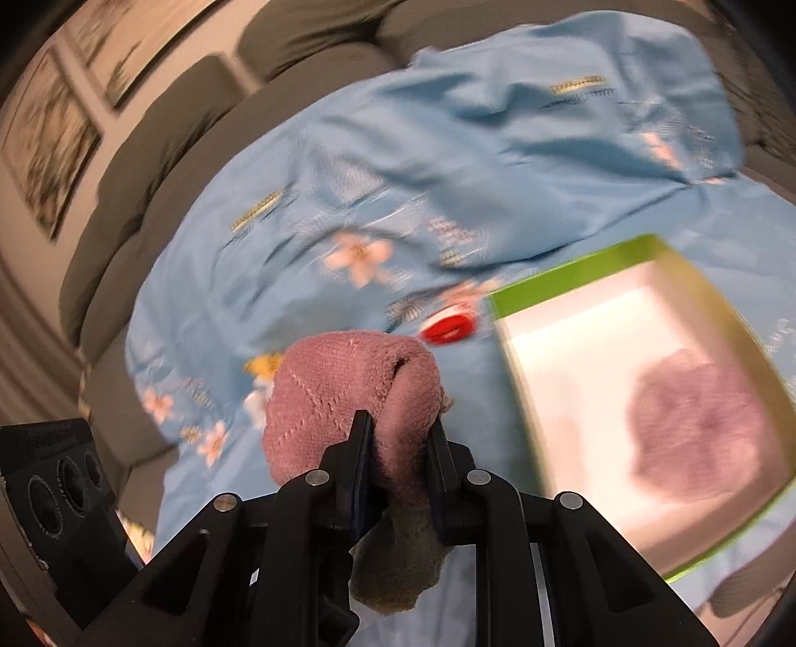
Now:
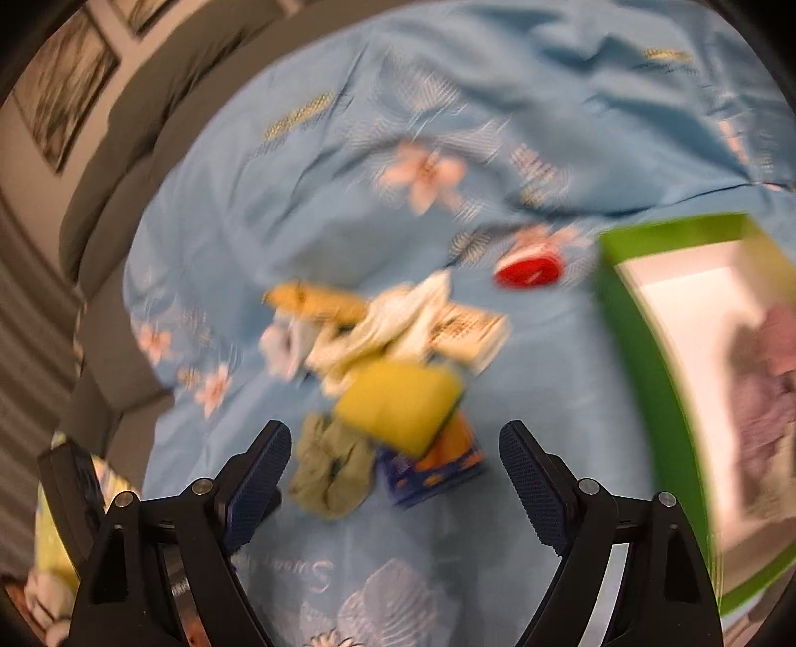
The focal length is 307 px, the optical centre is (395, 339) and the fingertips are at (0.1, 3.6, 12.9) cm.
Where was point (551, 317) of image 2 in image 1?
[467, 365]
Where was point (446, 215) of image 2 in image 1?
[381, 287]
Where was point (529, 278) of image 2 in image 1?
[447, 334]
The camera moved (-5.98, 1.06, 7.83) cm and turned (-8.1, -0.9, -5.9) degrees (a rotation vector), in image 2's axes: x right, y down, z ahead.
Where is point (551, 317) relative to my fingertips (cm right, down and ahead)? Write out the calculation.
Match in image 1: (467, 365)
Lens distortion: too large to triangulate
Estimated depth: about 25.3 cm
Right of the camera: about 14.2 cm
Down from the camera: about -2.0 cm
From the fingertips = (right, down, depth) - fingertips = (14.2, -2.0, 25.3) - (0.1, 3.6, 12.9) = (14.1, -5.6, 12.4) cm
Would the fingertips close on that exact spot? no
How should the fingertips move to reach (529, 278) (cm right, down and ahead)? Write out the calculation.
Match in image 1: (447, 334)
Lens distortion: too large to triangulate
Estimated depth: about 27.2 cm
Right of the camera: about 12.9 cm
Down from the camera: about -5.9 cm
From the fingertips = (right, down, depth) - fingertips = (12.9, -5.9, 27.2) - (0.1, 3.6, 12.9) = (12.8, -9.5, 14.3) cm
Would the fingertips close on that exact spot? no
